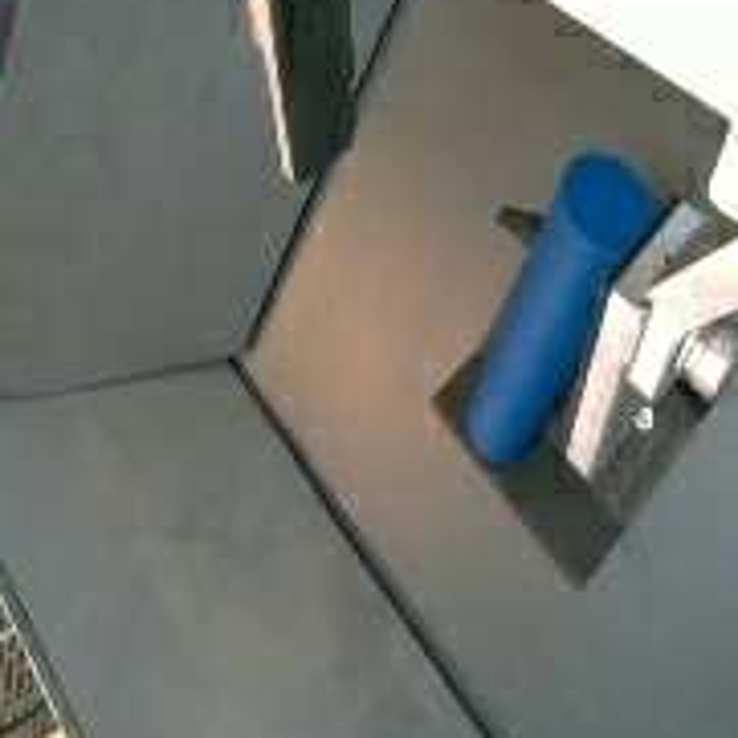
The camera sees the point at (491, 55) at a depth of 38.6 centimetres.
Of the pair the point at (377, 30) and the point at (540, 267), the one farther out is the point at (377, 30).
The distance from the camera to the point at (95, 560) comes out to 47.4 centimetres.
